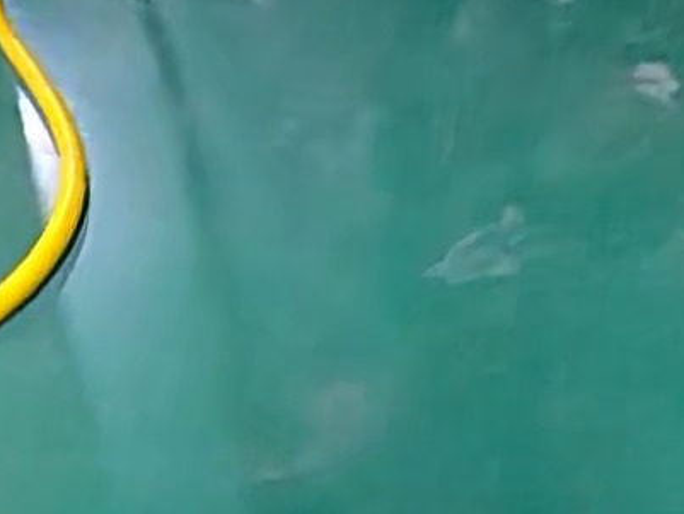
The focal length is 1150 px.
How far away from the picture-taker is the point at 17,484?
2.097ft

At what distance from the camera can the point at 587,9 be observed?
3.007 ft

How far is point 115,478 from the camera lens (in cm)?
64.7

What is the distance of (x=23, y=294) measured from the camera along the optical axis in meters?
0.743

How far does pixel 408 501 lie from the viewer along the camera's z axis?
0.618 m

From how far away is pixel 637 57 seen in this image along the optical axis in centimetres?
97.9

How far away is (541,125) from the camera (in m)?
0.942

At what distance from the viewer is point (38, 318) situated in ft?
2.404

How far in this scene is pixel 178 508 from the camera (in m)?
0.632
